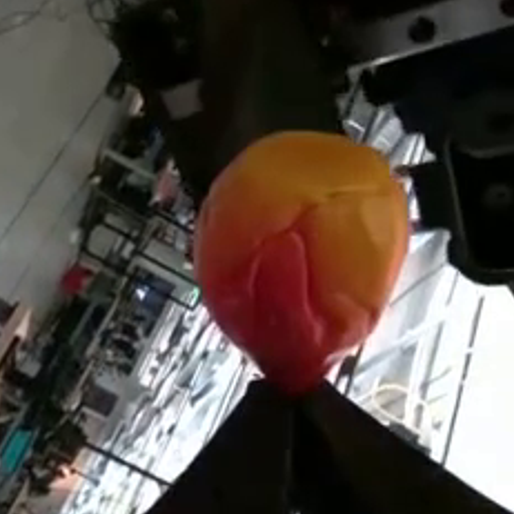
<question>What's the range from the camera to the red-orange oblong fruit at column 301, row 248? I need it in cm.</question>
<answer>It's roughly 10.1 cm from the lens.</answer>
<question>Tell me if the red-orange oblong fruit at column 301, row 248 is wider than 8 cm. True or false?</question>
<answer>false</answer>
